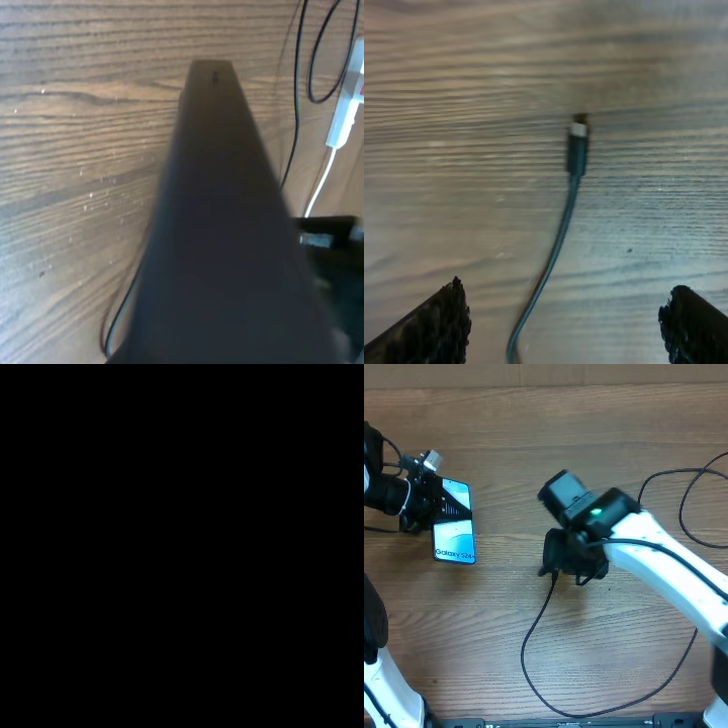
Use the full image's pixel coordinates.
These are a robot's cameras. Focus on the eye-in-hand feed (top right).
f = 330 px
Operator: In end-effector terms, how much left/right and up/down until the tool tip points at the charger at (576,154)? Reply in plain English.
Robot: Approximately 0.001m right and 0.011m up.
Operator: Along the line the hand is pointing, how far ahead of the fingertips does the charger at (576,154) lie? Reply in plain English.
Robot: Estimated 0.092m.
